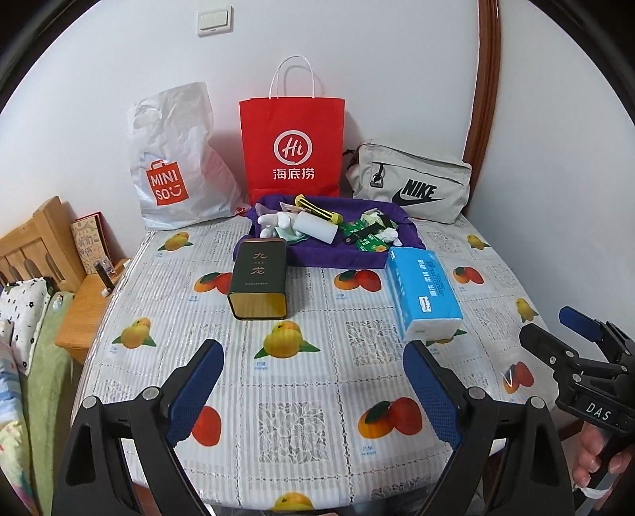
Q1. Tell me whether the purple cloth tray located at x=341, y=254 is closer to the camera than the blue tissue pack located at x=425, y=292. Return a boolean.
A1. false

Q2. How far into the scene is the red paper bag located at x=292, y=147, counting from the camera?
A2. about 487 millimeters

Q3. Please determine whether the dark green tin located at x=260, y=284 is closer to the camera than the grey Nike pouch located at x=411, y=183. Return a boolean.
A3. true

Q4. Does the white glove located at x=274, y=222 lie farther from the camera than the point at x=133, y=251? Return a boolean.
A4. false

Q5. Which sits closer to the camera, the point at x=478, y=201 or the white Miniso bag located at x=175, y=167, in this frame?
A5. the white Miniso bag located at x=175, y=167

